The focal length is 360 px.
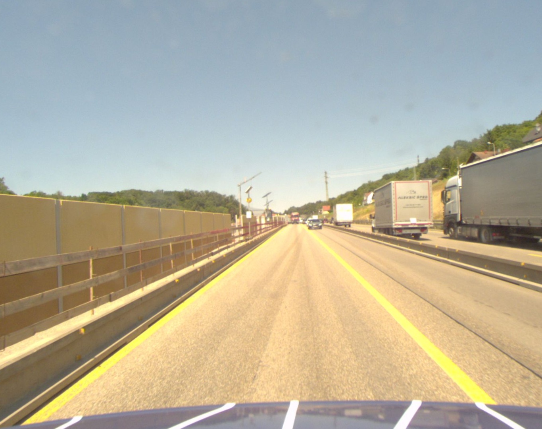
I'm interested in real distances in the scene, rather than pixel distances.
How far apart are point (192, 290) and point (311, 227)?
41.6 metres

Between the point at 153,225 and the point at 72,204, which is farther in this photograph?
the point at 153,225

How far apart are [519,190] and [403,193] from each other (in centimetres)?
606

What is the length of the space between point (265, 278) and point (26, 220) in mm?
8387

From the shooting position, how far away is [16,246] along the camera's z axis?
12.0m

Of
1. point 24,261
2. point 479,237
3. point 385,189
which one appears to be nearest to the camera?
point 24,261

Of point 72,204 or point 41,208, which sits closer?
point 41,208

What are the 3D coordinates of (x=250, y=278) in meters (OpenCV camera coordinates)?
(-0.51, 1.82, 10.29)

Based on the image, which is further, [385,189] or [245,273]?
[385,189]

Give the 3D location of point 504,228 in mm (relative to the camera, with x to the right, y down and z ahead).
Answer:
(10098, 621, 14816)

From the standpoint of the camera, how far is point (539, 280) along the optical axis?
635 centimetres

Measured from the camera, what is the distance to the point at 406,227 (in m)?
19.0

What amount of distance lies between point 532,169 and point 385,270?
7.63 meters

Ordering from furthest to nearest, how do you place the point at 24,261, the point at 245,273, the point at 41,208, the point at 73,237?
the point at 73,237 → the point at 41,208 → the point at 24,261 → the point at 245,273

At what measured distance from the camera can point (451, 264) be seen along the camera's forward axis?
1018 cm

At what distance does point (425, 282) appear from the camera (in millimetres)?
8426

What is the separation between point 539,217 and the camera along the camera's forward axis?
12.4 meters

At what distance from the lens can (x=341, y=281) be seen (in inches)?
361

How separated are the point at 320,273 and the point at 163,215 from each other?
16345 mm

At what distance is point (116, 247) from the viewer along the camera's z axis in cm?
1803

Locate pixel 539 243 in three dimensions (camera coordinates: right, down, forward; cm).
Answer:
(1152, 123, 1465)

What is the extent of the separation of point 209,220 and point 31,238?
2405 centimetres

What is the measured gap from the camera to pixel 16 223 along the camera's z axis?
12034mm
